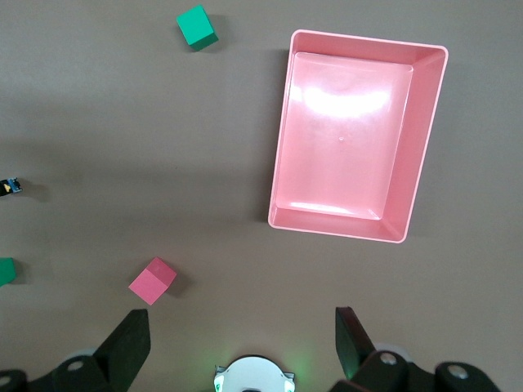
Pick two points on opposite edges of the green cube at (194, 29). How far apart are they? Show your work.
Physical size ≈ 4.8 cm
Edges: (184, 34), (210, 22)
Size in the image = √((210 - 184)² + (34 - 22)²) = 29 px
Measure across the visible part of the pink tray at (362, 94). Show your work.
Physical size ≈ 32.6 cm
Edges: (345, 235), (370, 38)
Size in the image = √((370 - 345)² + (235 - 38)²) = 199 px
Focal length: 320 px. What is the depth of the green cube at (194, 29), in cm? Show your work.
Depth = focal length × physical size / size in the image = 320 × 4.8 / 29 = 53.0 cm
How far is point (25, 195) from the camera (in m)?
0.67
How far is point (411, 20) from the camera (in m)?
0.55
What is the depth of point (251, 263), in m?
0.68
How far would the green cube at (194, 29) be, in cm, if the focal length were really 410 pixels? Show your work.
Depth = focal length × physical size / size in the image = 410 × 4.8 / 29 = 67.9 cm
